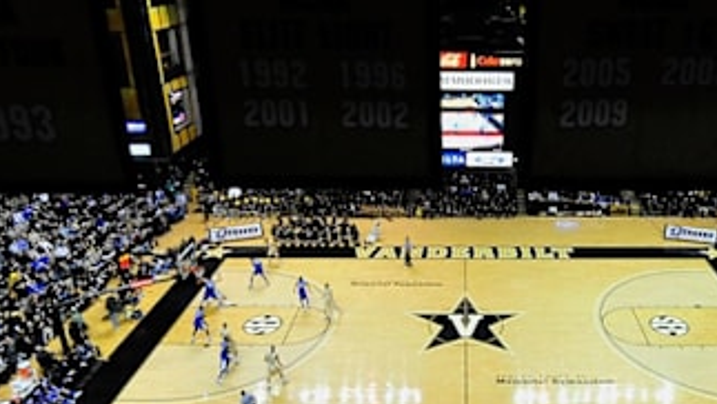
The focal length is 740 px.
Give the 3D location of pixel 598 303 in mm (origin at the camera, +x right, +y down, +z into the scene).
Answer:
(9596, 4003, 28483)

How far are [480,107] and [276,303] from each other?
1269 centimetres

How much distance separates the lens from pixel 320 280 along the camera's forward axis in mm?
32065

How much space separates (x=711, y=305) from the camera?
91.5ft

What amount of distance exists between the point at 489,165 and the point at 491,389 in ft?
37.3

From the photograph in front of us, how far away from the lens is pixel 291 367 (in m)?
25.1

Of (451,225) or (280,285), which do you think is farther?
(451,225)

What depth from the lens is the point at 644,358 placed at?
24.1 meters

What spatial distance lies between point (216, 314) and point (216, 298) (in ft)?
3.41

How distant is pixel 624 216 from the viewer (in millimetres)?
38375

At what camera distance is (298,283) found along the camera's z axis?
3063 centimetres

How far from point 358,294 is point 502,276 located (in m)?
6.31

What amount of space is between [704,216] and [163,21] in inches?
1176

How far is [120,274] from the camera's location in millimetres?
33048

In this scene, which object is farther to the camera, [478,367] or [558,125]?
[478,367]

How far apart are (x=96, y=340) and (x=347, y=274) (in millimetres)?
10246

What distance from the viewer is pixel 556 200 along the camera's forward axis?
1577 inches

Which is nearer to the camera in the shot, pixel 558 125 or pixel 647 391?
pixel 558 125

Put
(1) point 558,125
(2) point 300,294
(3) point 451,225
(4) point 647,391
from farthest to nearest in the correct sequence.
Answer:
1. (3) point 451,225
2. (2) point 300,294
3. (4) point 647,391
4. (1) point 558,125

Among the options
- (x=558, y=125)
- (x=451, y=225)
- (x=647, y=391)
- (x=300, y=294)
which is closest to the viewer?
(x=558, y=125)

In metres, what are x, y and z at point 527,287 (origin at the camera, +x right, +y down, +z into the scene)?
(7.08, 3.56, 30.24)

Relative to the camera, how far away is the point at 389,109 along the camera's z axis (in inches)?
269

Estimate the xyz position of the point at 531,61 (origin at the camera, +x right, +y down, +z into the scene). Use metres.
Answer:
(1.51, -1.21, 6.44)
